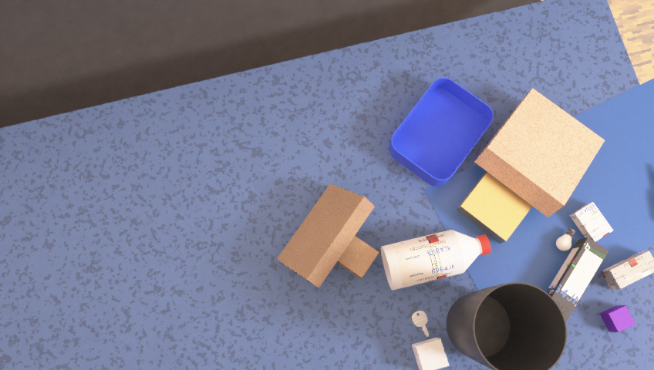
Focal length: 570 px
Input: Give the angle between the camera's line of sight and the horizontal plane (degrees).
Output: 78
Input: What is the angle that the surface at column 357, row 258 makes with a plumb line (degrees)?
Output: 90
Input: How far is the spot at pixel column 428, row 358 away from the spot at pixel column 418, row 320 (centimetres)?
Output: 7
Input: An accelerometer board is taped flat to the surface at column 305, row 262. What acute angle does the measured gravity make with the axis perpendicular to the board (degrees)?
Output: 48
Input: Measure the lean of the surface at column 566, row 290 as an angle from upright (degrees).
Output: 90
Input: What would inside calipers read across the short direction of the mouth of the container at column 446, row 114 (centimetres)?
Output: 11
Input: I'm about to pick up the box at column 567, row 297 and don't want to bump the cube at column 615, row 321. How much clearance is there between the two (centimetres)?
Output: 5
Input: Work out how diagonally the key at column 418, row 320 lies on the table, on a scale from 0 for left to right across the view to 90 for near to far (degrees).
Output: 67
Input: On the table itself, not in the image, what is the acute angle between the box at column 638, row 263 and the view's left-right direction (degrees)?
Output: 25
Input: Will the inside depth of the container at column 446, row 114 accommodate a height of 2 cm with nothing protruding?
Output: yes
